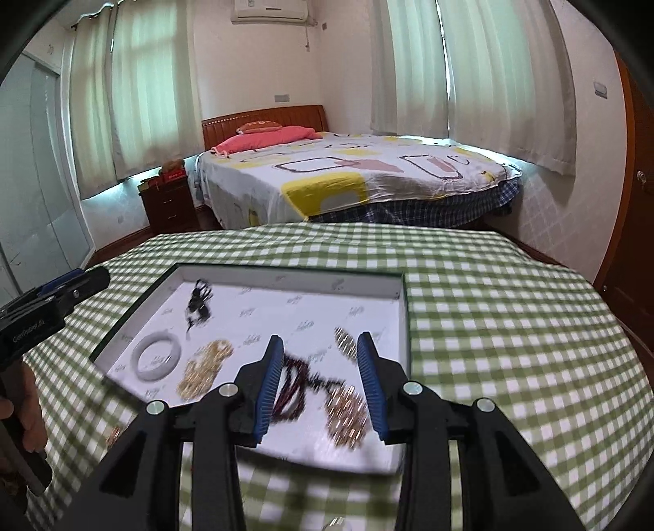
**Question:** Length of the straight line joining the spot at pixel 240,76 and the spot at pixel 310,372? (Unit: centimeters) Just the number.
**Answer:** 284.2

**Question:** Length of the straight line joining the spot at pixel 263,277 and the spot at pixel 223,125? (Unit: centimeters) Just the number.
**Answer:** 241.0

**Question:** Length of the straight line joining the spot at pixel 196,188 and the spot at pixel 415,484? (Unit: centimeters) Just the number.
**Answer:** 260.4

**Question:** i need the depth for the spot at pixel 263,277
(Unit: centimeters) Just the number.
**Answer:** 32.1

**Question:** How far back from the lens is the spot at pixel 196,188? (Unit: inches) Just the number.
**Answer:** 84.0

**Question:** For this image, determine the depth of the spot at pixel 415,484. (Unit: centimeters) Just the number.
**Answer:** 4.0

